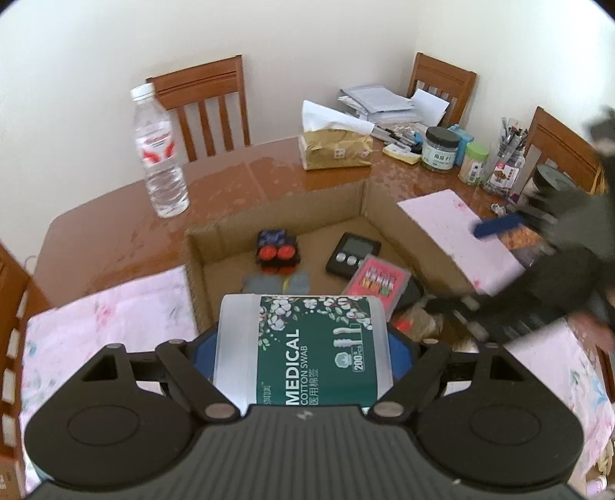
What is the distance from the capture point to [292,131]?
50.38 inches

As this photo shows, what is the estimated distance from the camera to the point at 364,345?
120 mm

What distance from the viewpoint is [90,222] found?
1.443 ft

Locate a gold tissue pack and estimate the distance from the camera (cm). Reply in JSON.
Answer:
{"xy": [334, 148], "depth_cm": 48.4}

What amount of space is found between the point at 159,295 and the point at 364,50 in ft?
4.509

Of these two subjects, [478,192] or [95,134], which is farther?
[95,134]

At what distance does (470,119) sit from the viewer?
104.7 cm

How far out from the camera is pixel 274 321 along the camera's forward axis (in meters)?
0.127

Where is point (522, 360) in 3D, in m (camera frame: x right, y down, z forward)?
(0.264, 0.123, 0.254)

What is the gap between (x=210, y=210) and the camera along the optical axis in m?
0.444

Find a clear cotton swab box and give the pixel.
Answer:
(315, 339)

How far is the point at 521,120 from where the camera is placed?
792mm

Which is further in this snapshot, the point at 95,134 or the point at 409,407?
the point at 95,134

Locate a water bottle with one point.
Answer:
(160,154)

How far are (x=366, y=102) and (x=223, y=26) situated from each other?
67.9 centimetres

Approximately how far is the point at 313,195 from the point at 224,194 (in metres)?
0.195

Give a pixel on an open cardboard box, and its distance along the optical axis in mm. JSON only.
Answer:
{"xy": [277, 208], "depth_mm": 342}

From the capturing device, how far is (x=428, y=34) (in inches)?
39.63

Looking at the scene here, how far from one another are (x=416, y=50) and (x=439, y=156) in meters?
1.174

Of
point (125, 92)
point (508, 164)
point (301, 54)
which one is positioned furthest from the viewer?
point (301, 54)

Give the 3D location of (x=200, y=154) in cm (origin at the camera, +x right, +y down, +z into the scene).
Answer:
(-43.5, -43.8, 109.8)
